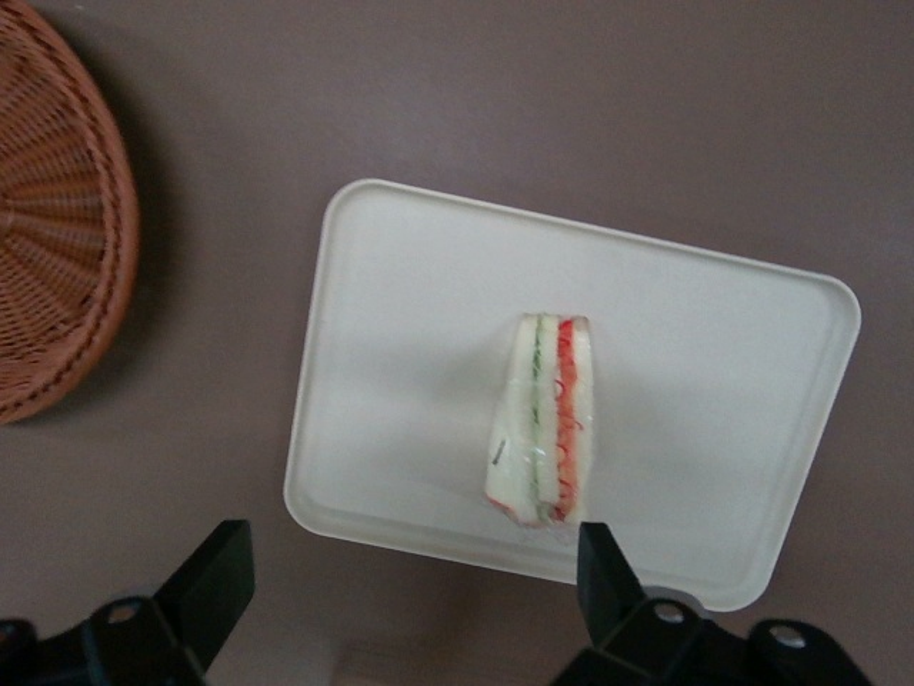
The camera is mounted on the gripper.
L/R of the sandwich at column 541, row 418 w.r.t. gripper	right
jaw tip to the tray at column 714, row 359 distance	30.5 centimetres
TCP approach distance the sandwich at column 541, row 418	19.8 centimetres
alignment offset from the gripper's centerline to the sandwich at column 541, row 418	right 6.6 centimetres, down 2.5 centimetres
